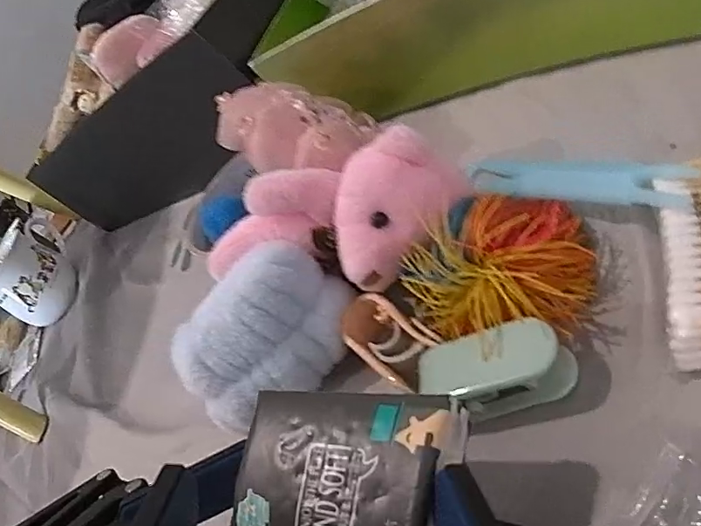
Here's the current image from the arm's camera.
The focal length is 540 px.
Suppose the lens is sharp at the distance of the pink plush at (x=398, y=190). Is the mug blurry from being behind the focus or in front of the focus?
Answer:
behind the focus
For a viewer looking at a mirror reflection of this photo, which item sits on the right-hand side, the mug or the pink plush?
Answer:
the mug
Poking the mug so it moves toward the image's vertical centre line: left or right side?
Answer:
left
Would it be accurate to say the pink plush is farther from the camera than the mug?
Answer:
no
